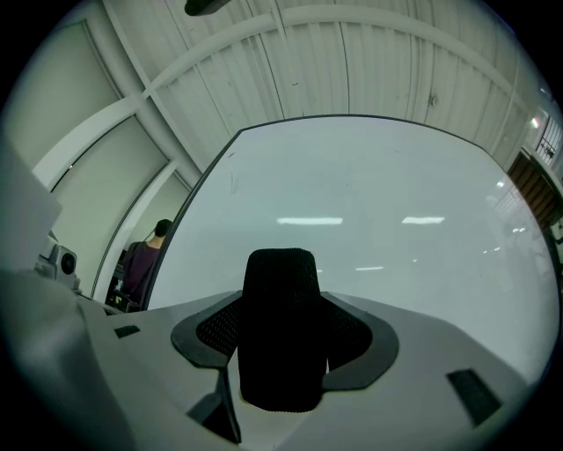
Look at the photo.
From this vantage point, how far off is the spot at x=405, y=246, in cm? Tell me briefly.
Somewhere near 11.5cm.
